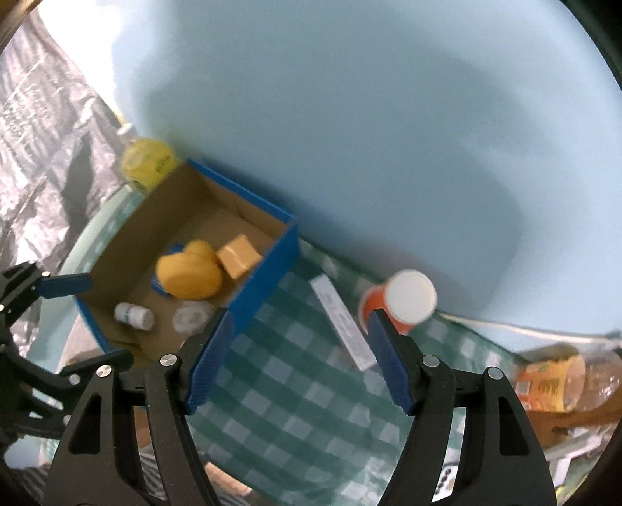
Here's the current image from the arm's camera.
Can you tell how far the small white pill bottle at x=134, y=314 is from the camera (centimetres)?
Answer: 31.1 centimetres.
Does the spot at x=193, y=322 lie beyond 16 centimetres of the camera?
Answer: Yes.
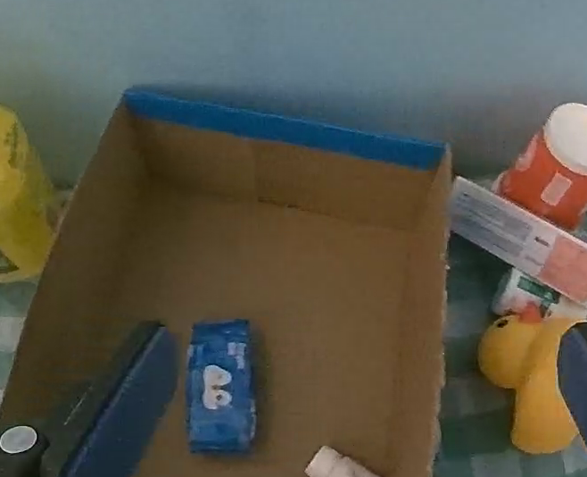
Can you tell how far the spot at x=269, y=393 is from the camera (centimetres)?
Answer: 35.8 centimetres.
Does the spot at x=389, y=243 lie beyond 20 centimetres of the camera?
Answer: Yes.
